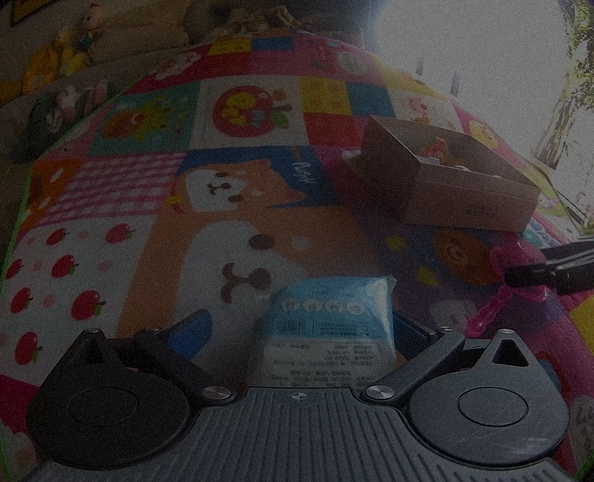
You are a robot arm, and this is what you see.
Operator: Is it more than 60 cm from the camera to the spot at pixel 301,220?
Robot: no
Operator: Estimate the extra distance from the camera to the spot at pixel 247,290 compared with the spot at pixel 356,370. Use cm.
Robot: 10.1 cm
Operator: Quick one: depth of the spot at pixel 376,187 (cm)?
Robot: 33.0 cm
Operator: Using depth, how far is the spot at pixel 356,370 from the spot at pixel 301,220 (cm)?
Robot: 18.7 cm
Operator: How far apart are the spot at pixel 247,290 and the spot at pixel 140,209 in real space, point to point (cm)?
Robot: 16.8 cm
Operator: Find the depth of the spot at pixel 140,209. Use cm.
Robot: 26.4 cm
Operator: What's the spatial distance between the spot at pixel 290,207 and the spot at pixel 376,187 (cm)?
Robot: 12.0 cm
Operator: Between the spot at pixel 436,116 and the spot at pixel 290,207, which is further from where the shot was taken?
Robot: the spot at pixel 436,116
